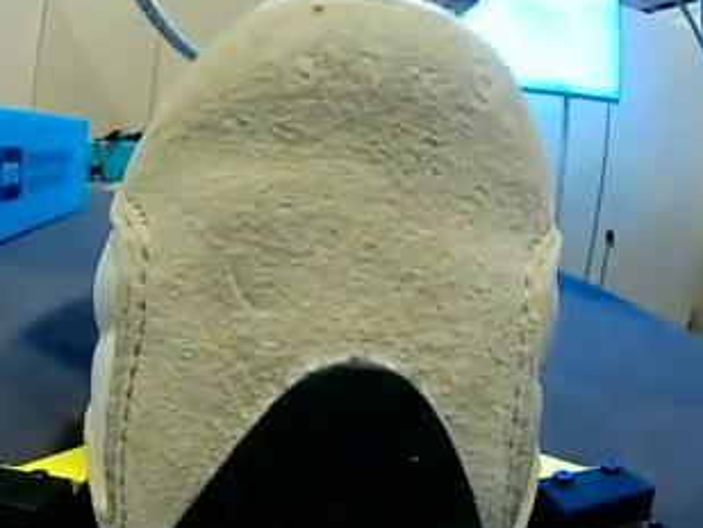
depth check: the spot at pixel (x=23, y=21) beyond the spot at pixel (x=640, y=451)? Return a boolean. true
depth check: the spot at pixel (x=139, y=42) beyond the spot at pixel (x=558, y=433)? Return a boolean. true
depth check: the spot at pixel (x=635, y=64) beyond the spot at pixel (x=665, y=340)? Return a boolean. true
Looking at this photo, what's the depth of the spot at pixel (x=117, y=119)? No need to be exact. 2.3 meters
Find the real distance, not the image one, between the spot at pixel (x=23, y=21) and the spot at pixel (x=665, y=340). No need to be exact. 3.1 meters
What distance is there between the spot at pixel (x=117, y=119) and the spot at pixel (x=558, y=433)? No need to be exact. 2.6 meters
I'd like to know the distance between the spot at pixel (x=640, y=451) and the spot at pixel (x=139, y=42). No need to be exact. 2.7 meters
